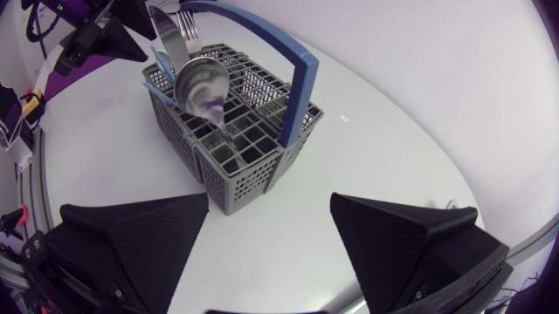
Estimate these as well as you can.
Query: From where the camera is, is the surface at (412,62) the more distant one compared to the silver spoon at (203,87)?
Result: Yes.
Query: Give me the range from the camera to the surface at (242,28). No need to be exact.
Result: Estimated at 26in.
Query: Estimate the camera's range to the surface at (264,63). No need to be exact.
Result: Its depth is about 20in.
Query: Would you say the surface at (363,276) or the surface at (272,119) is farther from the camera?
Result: The surface at (272,119) is further away.
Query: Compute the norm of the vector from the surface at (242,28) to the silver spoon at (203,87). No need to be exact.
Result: It's about 27in.
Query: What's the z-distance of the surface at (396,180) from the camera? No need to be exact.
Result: I'd estimate 14in.
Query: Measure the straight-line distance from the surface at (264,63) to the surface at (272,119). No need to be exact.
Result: My estimate is 14in.
